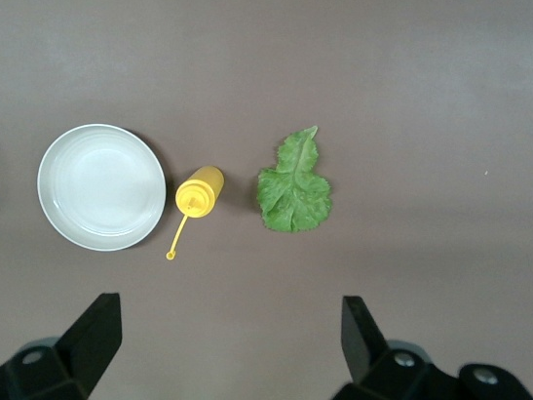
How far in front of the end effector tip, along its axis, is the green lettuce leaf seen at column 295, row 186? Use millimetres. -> Approximately 414 mm.
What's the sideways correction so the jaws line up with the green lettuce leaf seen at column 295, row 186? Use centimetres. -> Right by 7.0 cm.
